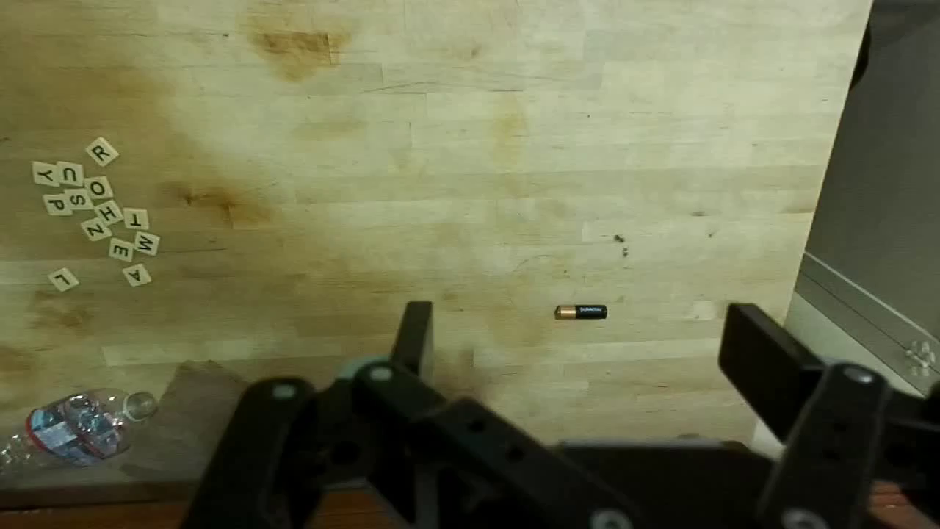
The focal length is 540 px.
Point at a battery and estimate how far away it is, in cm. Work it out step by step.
Location: (581, 313)
Edge pixels: (554, 312), (607, 312)
Span in the image = 607 − 554 = 53 px
Real span ≈ 5.4 cm
Depth = focal length × real span / span in the image = 540 × 5.4 / 53 = 55.0 cm
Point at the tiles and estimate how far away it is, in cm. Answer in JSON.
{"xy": [109, 211], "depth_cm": 47.1}
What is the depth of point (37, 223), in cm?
47.3
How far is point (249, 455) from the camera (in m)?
0.090
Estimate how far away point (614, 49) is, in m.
0.442
